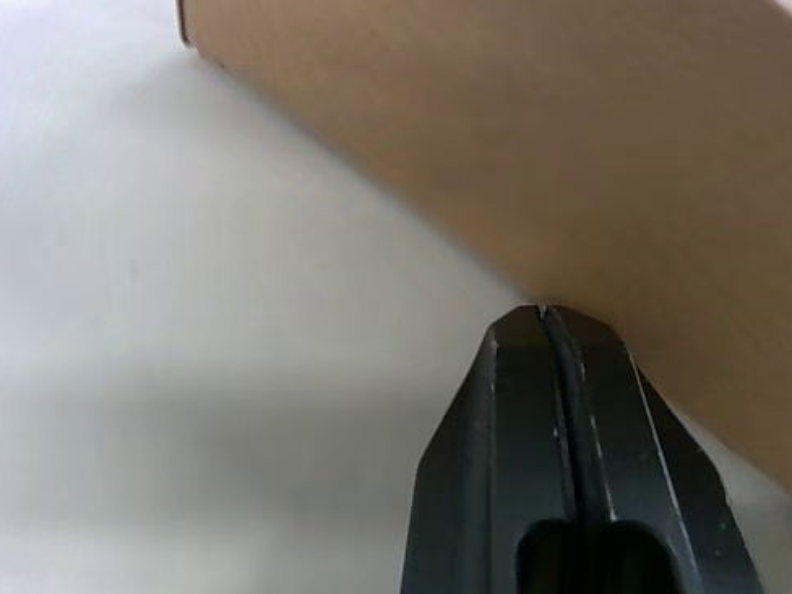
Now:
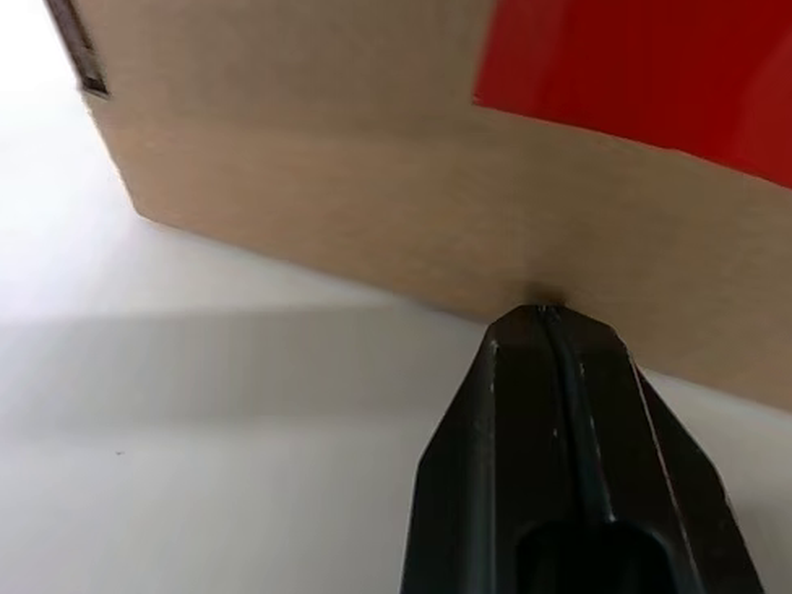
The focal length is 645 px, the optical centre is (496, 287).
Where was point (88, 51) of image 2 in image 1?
out of view
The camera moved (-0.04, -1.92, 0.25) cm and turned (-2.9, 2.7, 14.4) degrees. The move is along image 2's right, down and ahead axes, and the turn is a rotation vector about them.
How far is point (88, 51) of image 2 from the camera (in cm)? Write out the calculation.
In image 1: out of view, so can't triangulate
Estimated depth ≈ 7.5 cm
